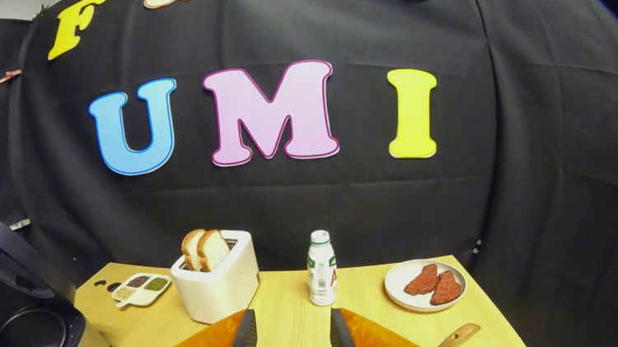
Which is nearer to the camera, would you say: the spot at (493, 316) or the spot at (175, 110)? spot at (493, 316)
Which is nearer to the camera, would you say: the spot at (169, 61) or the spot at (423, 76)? spot at (169, 61)
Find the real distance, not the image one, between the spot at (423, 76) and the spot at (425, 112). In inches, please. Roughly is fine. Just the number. 5
